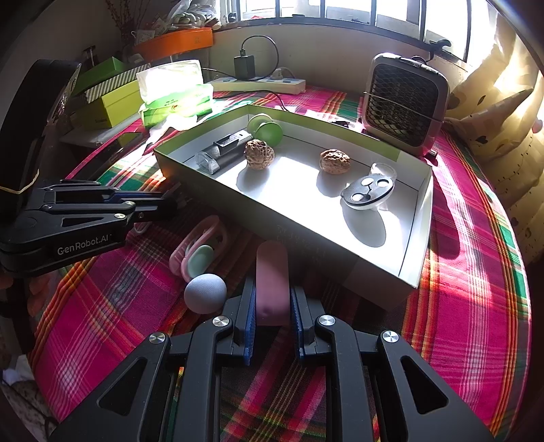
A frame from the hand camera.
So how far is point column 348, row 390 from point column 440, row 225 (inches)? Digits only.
7
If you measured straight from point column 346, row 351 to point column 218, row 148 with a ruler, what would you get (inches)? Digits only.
8
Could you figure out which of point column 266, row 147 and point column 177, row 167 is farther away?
point column 266, row 147
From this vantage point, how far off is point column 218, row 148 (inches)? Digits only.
8
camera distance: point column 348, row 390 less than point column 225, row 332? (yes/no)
yes
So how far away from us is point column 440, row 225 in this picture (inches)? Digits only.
6
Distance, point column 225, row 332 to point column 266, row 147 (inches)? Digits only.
6
